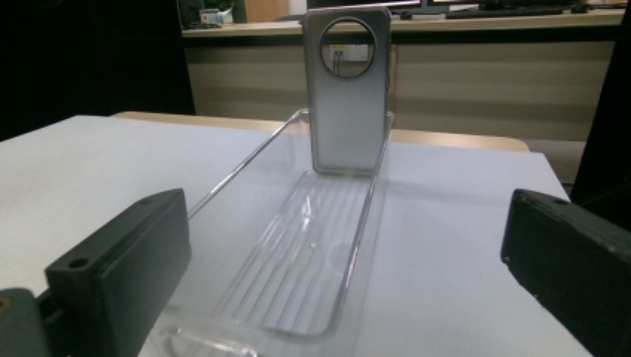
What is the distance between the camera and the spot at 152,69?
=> around 138.3 cm
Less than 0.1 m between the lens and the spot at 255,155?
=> no
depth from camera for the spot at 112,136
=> around 52.3 cm
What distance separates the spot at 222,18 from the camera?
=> around 201.6 cm
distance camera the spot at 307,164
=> around 36.6 cm
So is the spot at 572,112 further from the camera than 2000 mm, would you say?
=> no
